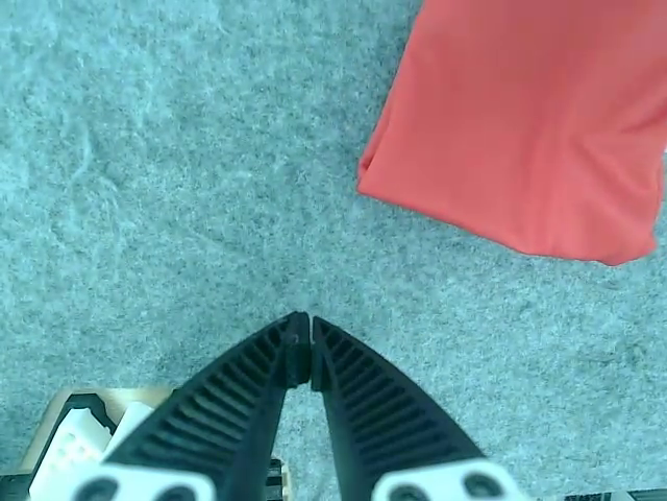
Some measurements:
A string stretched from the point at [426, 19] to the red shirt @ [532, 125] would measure 6.3 centimeters.
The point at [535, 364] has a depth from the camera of 27.3 centimeters.
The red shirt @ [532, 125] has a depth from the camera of 20.5 centimeters.
